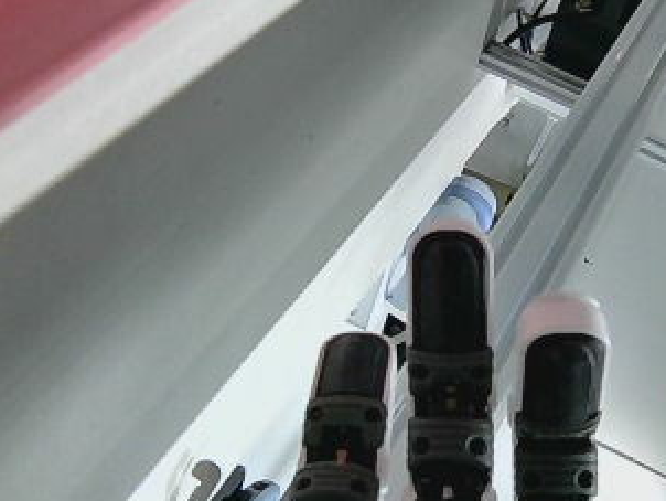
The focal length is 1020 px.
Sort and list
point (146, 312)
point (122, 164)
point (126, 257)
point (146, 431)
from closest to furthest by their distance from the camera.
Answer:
point (122, 164)
point (126, 257)
point (146, 312)
point (146, 431)

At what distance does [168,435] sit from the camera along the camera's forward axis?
0.589 metres

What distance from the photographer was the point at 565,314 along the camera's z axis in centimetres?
20.9

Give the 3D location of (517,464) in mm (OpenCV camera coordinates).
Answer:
(39, 46, 214)

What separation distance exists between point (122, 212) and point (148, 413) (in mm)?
164

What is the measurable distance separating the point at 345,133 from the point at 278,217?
79 millimetres

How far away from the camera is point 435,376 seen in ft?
0.682

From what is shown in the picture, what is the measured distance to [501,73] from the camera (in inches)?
36.68

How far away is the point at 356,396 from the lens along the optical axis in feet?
0.653

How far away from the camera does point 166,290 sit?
485mm

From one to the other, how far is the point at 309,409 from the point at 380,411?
14 millimetres

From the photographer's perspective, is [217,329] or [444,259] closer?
[444,259]

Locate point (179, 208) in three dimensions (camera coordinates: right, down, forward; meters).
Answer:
(-0.065, -0.018, 0.455)

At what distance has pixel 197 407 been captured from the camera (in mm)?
609

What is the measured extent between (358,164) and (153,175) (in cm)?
29.1

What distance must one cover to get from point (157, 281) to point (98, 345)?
0.042 metres

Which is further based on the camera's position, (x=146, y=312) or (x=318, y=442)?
(x=146, y=312)

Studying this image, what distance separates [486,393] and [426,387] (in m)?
0.012

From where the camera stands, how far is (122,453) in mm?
537

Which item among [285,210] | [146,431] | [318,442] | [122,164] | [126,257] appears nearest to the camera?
[318,442]

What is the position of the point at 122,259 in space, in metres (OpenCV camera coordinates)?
(-0.084, 0.004, 0.431)

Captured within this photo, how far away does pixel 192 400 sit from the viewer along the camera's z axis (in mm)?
600
